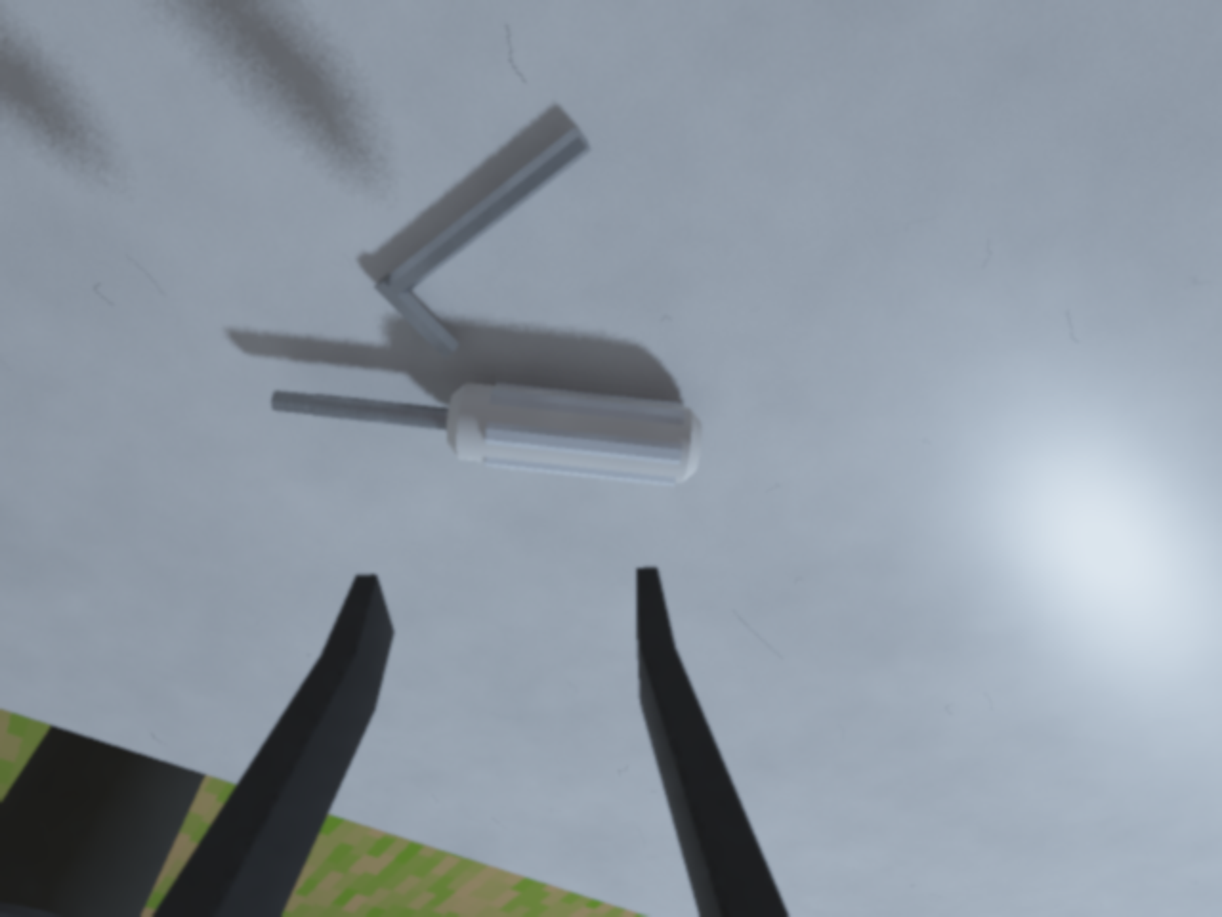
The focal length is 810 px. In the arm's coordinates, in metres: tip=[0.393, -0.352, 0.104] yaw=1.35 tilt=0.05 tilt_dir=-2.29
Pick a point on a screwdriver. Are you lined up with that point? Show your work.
Screwdriver: pixel (539, 428)
Spot straight below the gripper: (535, 454)
Error right in the image: about 0.001 m
Error up in the image: about 0.006 m
Image right, in the arm's axes = (cos(yaw), sin(yaw)) = (cos(1.35), sin(1.35)) = (0.219, 0.976)
Image up, in the arm's axes = (-sin(yaw), cos(yaw)) = (-0.976, 0.219)
Move = error right * image right + error up * image up = 0.001 * (0.219, 0.976) + 0.006 * (-0.976, 0.219) = (-0.006, 0.002) m
Goal = tip + move = (0.393, -0.352) + (-0.006, 0.002) = (0.387, -0.350) m
Distance to move = sqrt((-0.006)^2 + 0.002^2) = 0.006 m
Lined up (within 0.02 m)? 0.006 < 0.02, so yes
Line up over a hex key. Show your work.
Hex key: pixel (472, 232)
Spot straight below the gripper: (535, 454)
Error right in the image: about -0.011 m
Error up in the image: about 0.051 m
Image right, in the arm's axes = (cos(yaw), sin(yaw)) = (cos(1.35), sin(1.35)) = (0.219, 0.976)
Image up, in the arm's axes = (-sin(yaw), cos(yaw)) = (-0.976, 0.219)
Move = error right * image right + error up * image up = -0.011 * (0.219, 0.976) + 0.051 * (-0.976, 0.219) = (-0.052, 0.000) m
Goal = tip + move = (0.393, -0.352) + (-0.052, 0.000) = (0.341, -0.352) m
Distance to move = sqrt((-0.052)^2 + 0.000^2) = 0.052 m
Lined up to begin with (within 0.02 m)? 0.052 >= 0.02, so no
